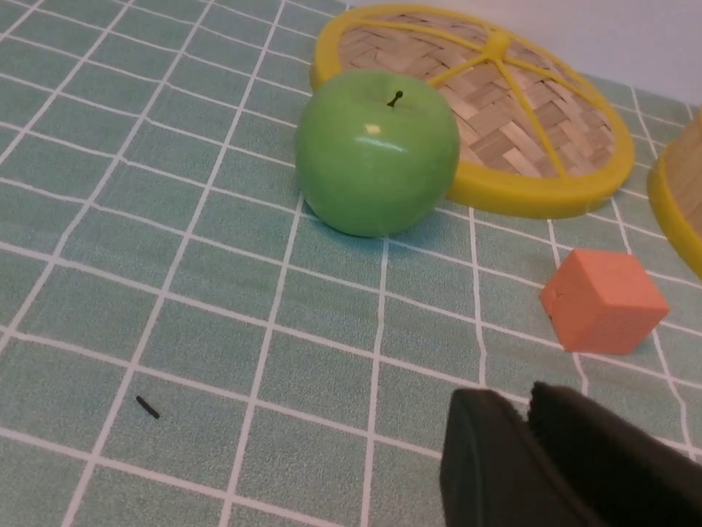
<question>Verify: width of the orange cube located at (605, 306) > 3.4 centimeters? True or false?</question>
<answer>True</answer>
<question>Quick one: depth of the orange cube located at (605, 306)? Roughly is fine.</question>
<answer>Looks like 0.29 meters.</answer>
